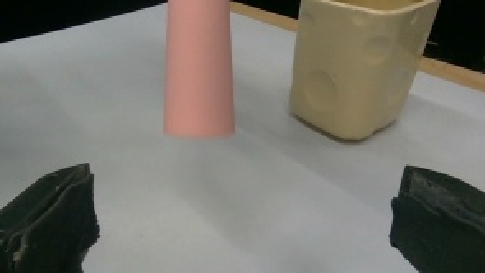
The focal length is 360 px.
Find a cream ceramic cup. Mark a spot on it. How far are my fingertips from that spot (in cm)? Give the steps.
Where the fingertips would meet: pixel (234, 185), depth ≈ 11.2 cm
Cream ceramic cup: pixel (365, 17), depth ≈ 23.8 cm
Forward = object depth − fingertip depth = 23.8 − 11.2 = 12.6 cm
Right of the fingertips ≈ 9.8 cm
Down from the fingertips ≈ -10.5 cm
Straight-line distance = √(forward² + right² + down²) = √(12.6² + 9.8² + (-10.5)²) = 19.1 cm
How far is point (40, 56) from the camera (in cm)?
48.2
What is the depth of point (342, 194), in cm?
25.6
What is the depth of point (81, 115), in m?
0.36
